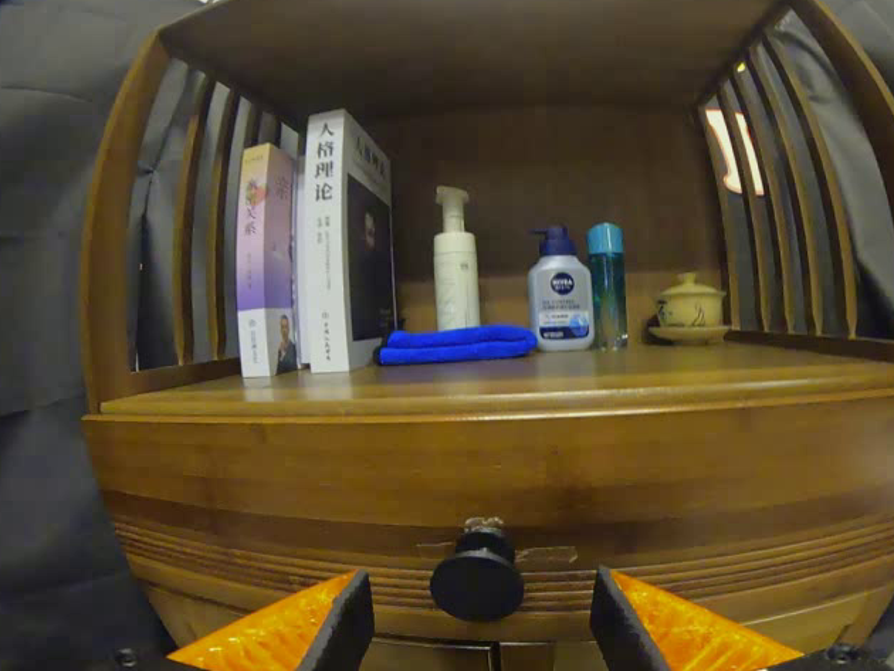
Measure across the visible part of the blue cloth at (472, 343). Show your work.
Physical span ≈ 13.3 cm
Edge pixels: (379, 349), (534, 340)
Apparent span = √((534 − 379)² + (349 − 340)²) = 155 px
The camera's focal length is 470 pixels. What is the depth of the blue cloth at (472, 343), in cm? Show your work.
Depth = focal length × physical span / apparent span = 470 × 13.3 / 155 = 40.3 cm
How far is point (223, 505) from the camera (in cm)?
22.5
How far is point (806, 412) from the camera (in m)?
0.187
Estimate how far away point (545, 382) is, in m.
0.243
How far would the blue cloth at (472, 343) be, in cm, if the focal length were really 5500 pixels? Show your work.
Depth = focal length × physical span / apparent span = 5500 × 13.3 / 155 = 471.9 cm
